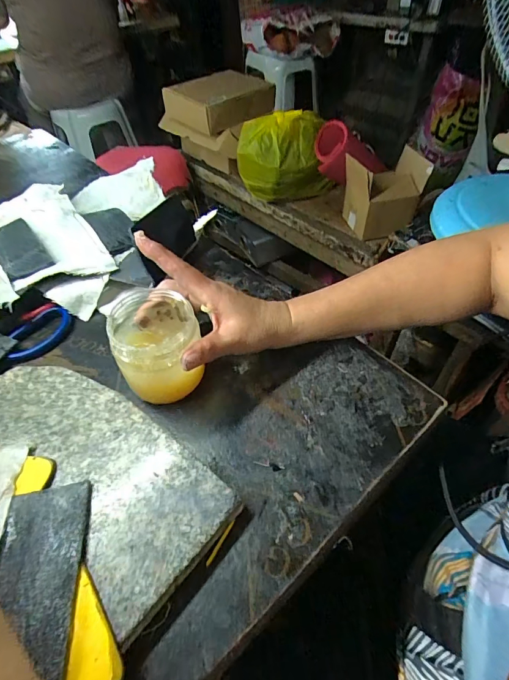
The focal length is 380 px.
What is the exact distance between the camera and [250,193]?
1110mm

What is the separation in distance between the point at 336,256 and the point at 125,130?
1212mm

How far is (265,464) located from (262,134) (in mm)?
883

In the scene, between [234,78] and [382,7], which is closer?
[234,78]

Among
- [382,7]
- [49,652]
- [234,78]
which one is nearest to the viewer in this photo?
[49,652]

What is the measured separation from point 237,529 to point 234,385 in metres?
0.127

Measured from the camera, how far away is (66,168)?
708mm

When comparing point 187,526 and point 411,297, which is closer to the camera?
point 187,526

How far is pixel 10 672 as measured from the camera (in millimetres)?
145

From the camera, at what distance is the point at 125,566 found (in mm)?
249

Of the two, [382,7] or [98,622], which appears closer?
[98,622]

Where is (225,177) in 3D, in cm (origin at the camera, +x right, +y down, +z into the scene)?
(-9.4, -52.4, 121.4)

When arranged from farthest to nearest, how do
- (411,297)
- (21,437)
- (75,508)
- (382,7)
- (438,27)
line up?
(382,7) → (438,27) → (411,297) → (21,437) → (75,508)

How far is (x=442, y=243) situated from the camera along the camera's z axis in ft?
1.167

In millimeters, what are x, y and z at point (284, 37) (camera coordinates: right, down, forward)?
(125, -1246, 1550)

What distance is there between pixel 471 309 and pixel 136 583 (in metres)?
0.355

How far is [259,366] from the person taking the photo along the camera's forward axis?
374 mm

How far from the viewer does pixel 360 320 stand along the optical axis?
0.360 m

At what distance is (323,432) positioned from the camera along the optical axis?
323mm

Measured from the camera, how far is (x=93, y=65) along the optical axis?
1407mm

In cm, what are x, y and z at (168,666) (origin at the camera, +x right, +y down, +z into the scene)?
(-5.3, 20.0, 23.1)

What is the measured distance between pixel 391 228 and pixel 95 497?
886mm

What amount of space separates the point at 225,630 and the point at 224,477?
0.097 metres
